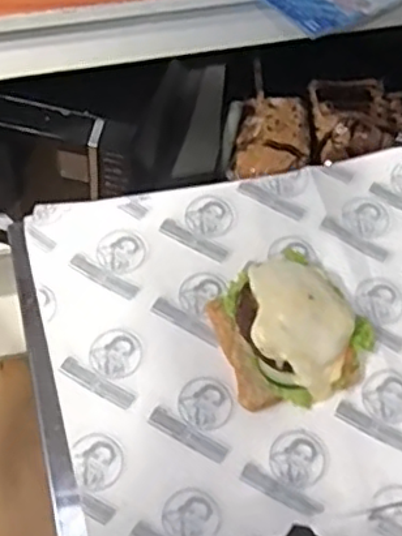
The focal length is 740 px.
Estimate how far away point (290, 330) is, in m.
0.552
